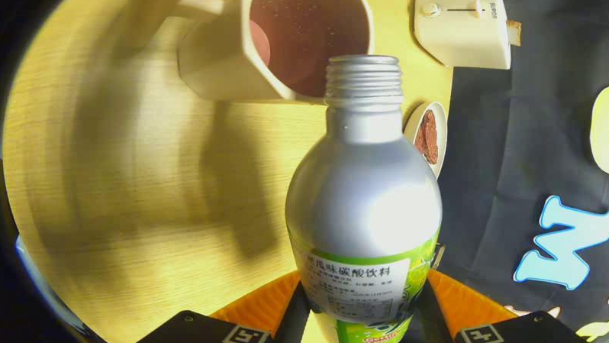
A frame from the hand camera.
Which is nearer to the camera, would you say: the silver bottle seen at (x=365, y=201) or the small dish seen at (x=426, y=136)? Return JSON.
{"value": "silver bottle"}
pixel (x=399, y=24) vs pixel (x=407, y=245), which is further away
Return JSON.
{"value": "pixel (x=399, y=24)"}
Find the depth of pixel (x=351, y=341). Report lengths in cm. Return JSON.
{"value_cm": 11.1}
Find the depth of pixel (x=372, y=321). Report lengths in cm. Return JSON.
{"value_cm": 9.8}
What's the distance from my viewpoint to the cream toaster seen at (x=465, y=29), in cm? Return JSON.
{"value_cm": 28.1}
